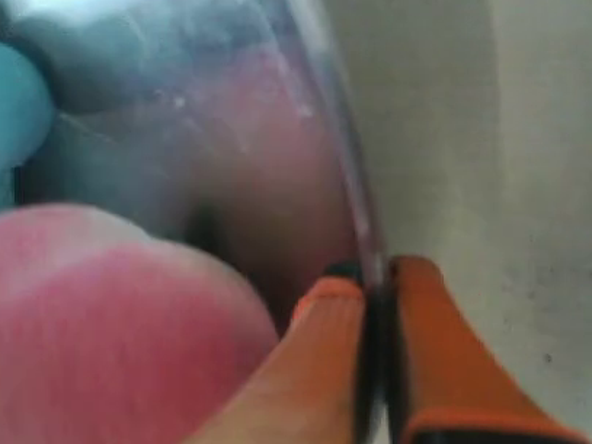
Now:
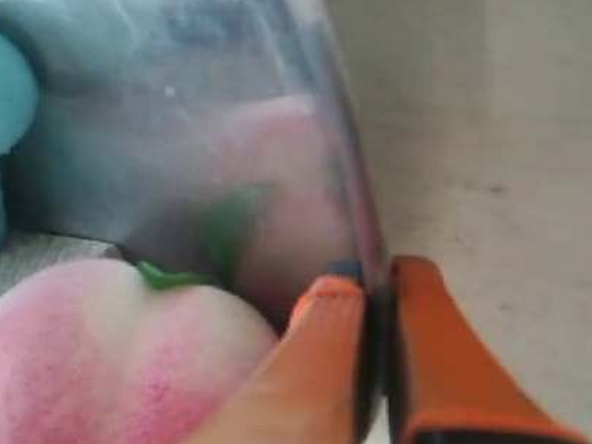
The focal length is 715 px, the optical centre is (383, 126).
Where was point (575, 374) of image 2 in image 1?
hidden
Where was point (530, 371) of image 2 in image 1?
hidden
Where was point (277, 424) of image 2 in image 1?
on the gripper
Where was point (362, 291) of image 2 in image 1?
on the gripper
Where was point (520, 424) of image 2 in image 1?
on the gripper
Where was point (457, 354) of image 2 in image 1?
on the gripper
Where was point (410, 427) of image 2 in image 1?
on the gripper
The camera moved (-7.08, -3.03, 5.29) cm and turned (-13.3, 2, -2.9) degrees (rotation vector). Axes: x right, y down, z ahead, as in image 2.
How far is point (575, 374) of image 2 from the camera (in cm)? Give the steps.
Match in image 1: hidden, so can't triangulate
Depth ≈ 16.4 cm
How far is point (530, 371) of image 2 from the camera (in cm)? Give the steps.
Match in image 1: hidden, so can't triangulate
Depth ≈ 17.2 cm
